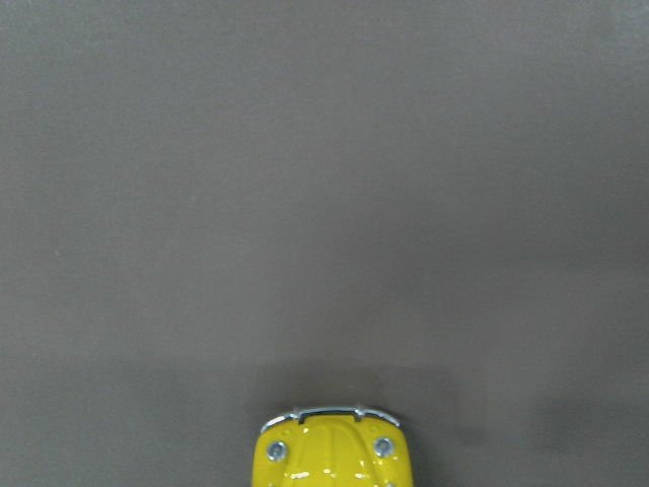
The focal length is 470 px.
The photo places the spot at pixel 139,397 at a depth of 16 cm.
The scene depth at the spot at pixel 443,95 is 15 cm.
Measured point to point, the spot at pixel 411,109 and the spot at pixel 443,95 are 1 cm apart.
The spot at pixel 393,120 has a depth from the camera of 15 cm.
The spot at pixel 367,53 and the spot at pixel 393,120 sit about 2 cm from each other.
The camera sees the spot at pixel 477,455 at a depth of 16 cm.
The spot at pixel 411,109 lies at roughly 15 cm from the camera.
